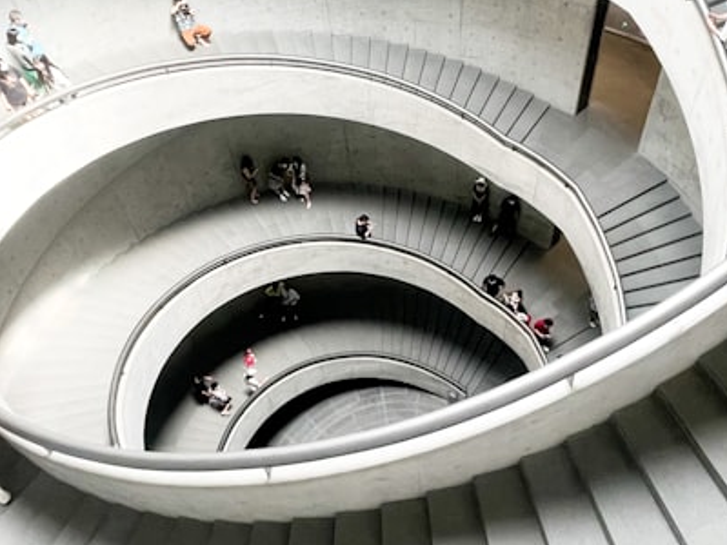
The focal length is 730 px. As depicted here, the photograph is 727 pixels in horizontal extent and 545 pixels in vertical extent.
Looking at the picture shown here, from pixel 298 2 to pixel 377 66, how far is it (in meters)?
1.79

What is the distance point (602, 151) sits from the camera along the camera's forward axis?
12.2 m

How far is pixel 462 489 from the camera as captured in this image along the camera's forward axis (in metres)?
4.97

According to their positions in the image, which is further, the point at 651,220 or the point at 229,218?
the point at 229,218

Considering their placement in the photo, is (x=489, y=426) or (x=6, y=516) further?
(x=6, y=516)

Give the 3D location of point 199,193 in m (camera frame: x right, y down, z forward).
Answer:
(-3.34, -1.66, 15.33)

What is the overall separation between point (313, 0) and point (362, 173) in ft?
14.4

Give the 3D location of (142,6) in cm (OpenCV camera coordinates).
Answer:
(-354, -434, 1204)

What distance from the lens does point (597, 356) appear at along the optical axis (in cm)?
404

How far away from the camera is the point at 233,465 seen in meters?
4.77

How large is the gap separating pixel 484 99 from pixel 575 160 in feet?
6.90

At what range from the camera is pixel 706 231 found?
8206 mm

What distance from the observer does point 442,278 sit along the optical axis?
14.9 meters

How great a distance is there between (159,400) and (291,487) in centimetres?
1138

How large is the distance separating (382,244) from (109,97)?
21.2ft

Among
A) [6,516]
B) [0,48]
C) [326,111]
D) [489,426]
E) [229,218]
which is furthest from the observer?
[229,218]

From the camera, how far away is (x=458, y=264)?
15168mm

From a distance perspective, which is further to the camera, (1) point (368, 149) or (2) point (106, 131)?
(1) point (368, 149)

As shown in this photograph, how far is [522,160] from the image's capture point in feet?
38.9

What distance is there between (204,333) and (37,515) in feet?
33.6

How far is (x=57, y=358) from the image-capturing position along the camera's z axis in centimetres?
1260

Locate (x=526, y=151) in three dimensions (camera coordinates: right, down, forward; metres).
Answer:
(2.70, -1.99, 11.76)

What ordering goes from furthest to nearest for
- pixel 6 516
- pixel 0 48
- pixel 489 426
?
pixel 0 48
pixel 6 516
pixel 489 426
